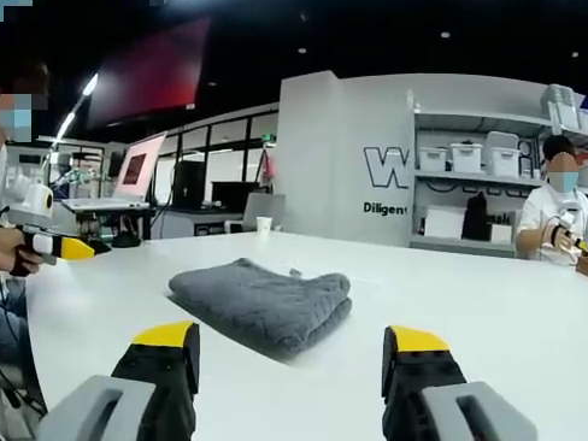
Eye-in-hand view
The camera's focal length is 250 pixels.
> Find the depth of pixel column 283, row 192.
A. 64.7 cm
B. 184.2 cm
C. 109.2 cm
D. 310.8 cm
D
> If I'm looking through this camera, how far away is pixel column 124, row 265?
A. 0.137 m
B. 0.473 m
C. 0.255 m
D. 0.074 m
B
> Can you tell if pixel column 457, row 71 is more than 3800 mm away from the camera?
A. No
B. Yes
A
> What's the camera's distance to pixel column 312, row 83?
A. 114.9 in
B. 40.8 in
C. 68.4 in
A
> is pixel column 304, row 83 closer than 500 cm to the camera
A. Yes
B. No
A
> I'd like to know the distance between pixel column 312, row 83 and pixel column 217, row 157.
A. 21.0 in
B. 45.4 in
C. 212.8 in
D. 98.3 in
D
